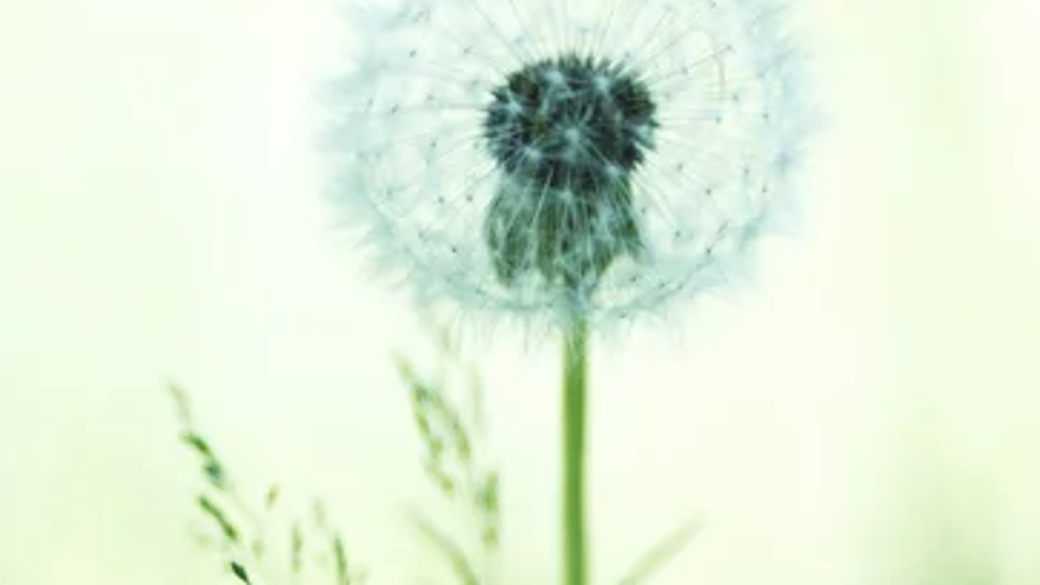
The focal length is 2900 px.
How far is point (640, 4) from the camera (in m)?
0.274
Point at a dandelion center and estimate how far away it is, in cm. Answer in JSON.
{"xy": [565, 170], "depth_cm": 26.2}
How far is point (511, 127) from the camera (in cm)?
26.5
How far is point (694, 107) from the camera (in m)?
0.272
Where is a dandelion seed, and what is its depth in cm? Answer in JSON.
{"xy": [571, 119], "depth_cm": 26.3}
